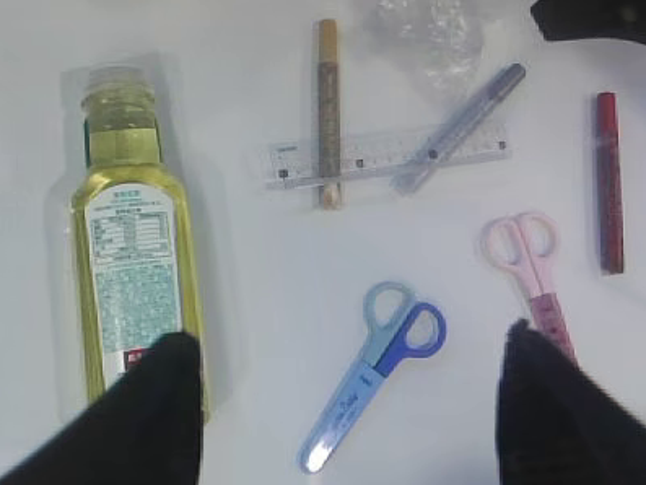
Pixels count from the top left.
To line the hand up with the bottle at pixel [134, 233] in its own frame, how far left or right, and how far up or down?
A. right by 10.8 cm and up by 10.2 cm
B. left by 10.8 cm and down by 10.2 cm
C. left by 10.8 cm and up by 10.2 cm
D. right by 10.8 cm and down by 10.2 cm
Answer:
B.
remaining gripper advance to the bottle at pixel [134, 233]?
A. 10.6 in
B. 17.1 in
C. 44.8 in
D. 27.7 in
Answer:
A.
